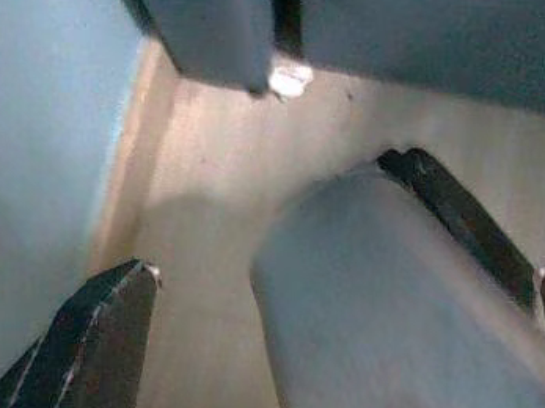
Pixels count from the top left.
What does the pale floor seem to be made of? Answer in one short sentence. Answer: It seems to be made of wood or a wood-look laminate.
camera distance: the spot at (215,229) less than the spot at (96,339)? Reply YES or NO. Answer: NO
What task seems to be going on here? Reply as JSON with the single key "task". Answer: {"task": "possibly reaching down to pick up a small white item"}
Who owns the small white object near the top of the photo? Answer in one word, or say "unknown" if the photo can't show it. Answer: Unknown
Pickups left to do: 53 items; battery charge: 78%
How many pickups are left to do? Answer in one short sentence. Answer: There are 53 items left to pick up.
